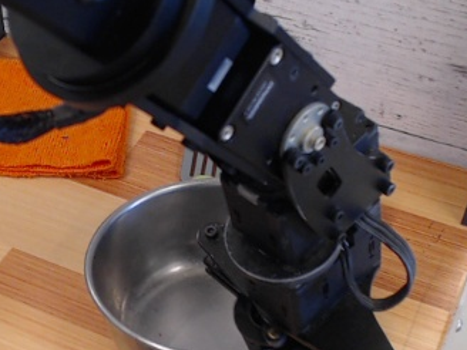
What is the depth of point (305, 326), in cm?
31.6
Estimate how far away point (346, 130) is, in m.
0.236
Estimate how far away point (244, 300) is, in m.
0.349
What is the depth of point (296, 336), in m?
0.319
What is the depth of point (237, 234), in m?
0.294
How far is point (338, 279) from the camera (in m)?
0.311
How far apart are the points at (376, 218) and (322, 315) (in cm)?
4.3
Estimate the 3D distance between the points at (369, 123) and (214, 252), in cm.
10.0
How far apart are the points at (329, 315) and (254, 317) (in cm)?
3.6
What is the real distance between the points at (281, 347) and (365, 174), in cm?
13.2
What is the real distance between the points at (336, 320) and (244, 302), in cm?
4.3
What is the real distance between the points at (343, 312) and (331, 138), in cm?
10.6
